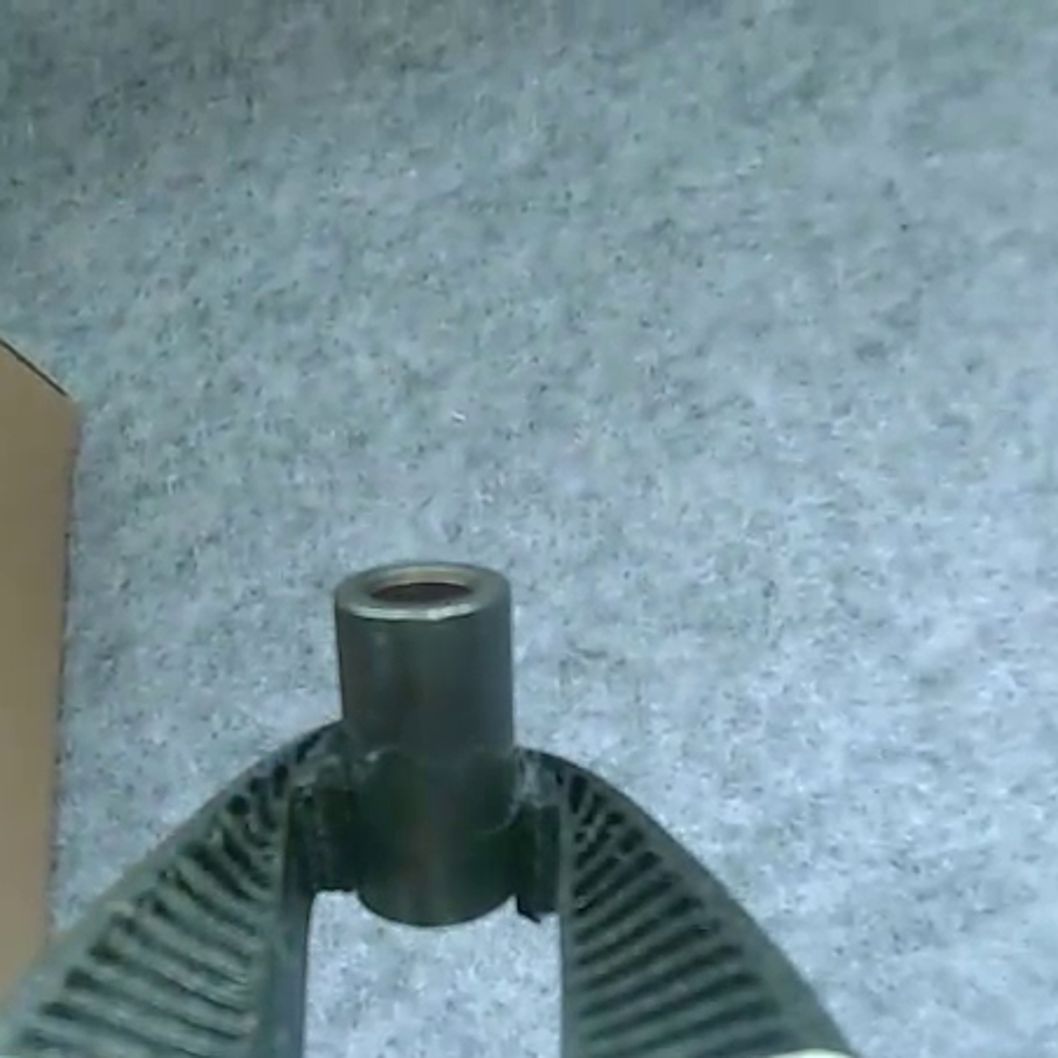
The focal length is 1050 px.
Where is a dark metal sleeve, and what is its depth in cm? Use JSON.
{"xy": [422, 630], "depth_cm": 9.9}
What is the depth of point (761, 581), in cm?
18.8
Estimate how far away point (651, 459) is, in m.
0.200
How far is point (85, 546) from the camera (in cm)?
22.2
